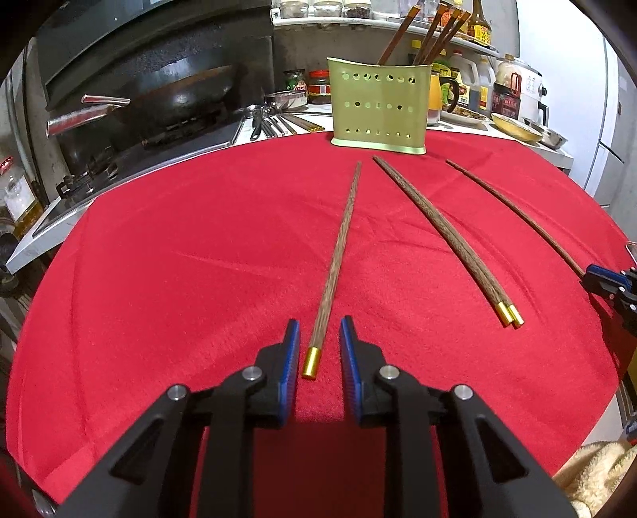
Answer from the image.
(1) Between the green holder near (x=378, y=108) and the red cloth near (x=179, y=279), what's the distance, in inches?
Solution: About 12.1 inches.
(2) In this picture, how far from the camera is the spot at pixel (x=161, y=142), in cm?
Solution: About 46.5 centimeters.
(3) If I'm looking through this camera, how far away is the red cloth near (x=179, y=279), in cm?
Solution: About 16.5 centimeters.
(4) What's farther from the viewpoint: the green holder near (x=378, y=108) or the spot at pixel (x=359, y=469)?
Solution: The green holder near (x=378, y=108).
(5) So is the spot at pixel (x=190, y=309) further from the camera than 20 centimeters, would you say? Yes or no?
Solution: No.
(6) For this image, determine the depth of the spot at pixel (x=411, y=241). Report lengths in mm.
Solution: About 176 millimeters.
